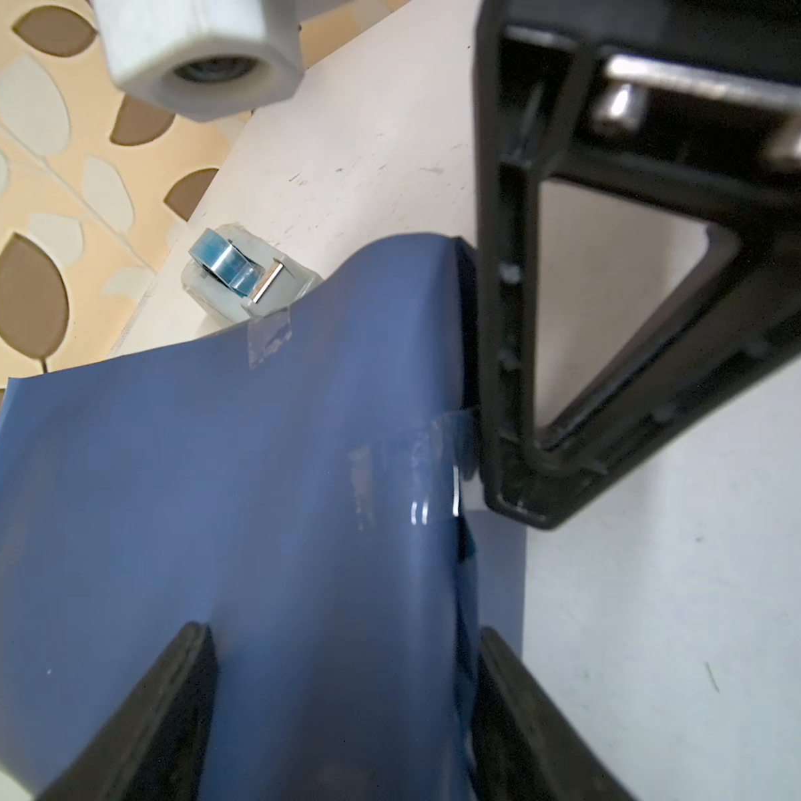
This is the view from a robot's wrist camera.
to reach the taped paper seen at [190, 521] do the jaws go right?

No.

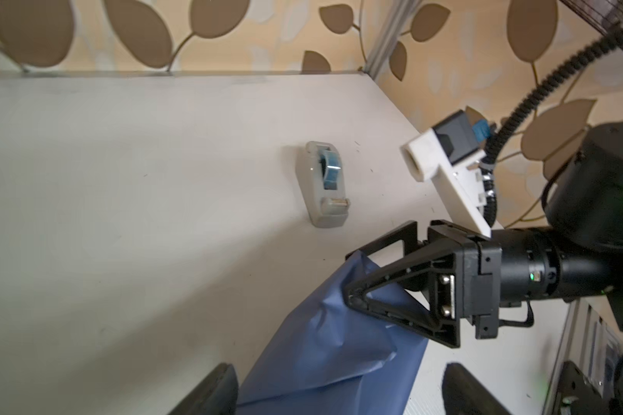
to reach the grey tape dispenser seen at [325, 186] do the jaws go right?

No.

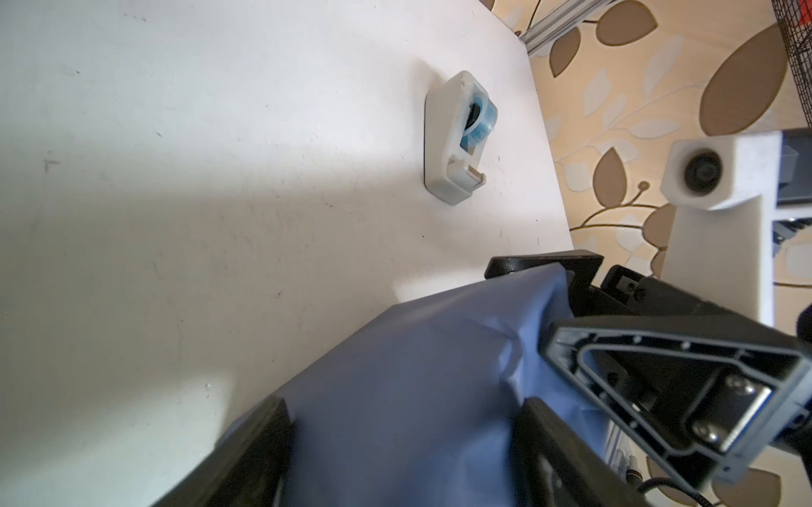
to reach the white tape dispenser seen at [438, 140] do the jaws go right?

Yes.

